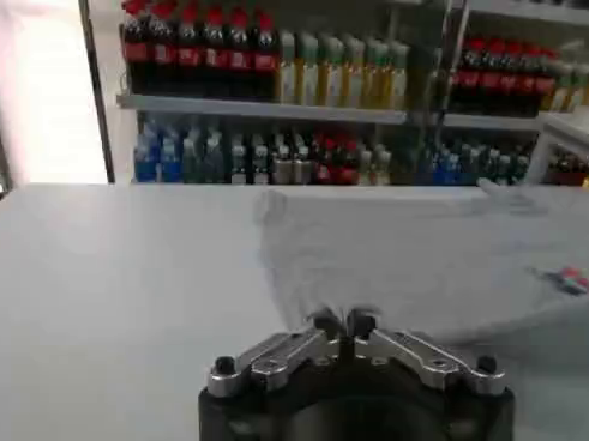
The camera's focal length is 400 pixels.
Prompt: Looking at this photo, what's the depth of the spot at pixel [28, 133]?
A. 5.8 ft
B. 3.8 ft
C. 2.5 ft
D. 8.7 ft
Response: A

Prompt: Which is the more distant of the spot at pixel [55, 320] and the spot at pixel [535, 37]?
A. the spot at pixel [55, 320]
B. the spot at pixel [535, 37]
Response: B

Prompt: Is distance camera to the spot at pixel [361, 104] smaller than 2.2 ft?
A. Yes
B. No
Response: B

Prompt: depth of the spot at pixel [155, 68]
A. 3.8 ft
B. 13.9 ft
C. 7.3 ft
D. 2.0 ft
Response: A

